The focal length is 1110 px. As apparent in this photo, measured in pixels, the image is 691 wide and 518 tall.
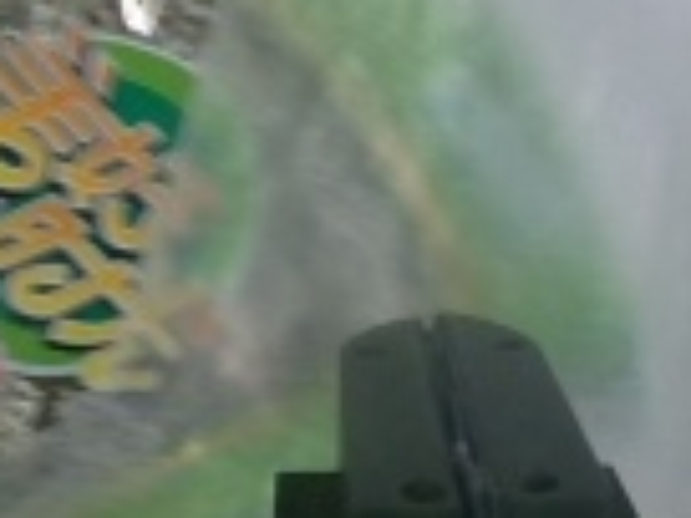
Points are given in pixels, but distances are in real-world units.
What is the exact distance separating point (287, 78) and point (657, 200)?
0.206 ft

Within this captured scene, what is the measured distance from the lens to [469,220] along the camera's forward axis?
0.527ft

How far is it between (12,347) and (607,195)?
9.1cm

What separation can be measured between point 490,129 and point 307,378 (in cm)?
4.9

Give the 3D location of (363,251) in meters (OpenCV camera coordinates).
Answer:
(0.002, -0.001, 0.152)

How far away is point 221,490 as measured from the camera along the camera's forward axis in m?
0.14

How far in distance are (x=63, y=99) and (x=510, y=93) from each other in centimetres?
6.6

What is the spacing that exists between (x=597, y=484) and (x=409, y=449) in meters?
0.01

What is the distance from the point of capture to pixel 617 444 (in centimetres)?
16.1

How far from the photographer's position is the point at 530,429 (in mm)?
86

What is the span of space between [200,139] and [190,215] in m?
0.01

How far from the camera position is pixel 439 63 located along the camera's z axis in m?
0.17

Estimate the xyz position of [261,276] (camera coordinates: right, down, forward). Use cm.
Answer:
(-1.1, 0.3, 14.6)

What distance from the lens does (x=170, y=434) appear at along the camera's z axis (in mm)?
136

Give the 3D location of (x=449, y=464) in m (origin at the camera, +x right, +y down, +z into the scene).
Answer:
(0.008, 0.016, 0.083)

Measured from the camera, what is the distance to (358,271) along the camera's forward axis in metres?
0.15

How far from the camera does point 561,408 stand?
3.50 inches

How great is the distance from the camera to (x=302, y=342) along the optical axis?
0.14m
